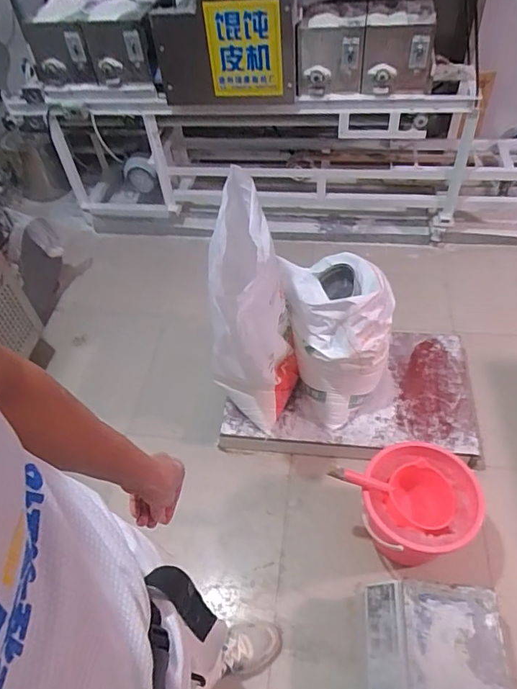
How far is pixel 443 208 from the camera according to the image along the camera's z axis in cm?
242.3

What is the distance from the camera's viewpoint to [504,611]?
4.547ft

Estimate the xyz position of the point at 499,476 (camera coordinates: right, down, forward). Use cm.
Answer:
(82.7, 45.6, 168.3)

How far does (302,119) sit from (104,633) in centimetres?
214.1

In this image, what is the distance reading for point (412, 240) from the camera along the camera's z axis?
8.520ft

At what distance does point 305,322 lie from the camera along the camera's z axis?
153.8 cm

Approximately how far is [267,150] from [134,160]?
27.16 inches

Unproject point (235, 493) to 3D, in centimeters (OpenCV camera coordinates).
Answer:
(-7.8, 51.0, 167.5)

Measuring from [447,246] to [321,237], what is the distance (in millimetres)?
636

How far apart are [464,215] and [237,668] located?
7.737ft

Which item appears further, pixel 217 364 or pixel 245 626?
pixel 217 364

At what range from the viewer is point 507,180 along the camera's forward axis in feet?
7.83

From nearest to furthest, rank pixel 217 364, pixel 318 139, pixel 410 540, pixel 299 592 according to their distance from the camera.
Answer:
1. pixel 410 540
2. pixel 299 592
3. pixel 217 364
4. pixel 318 139

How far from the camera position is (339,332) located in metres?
1.50

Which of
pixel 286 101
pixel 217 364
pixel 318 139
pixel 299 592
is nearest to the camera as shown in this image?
pixel 299 592

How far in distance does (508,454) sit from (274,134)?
182.6 cm

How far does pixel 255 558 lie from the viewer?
4.993 feet

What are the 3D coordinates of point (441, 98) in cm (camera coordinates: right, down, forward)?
(72.1, -96.8, 198.5)

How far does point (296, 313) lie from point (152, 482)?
988mm

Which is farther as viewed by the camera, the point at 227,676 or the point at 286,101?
the point at 286,101

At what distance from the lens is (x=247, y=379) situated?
1590 mm

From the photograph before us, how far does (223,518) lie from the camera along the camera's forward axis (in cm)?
160.8

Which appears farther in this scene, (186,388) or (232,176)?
(186,388)
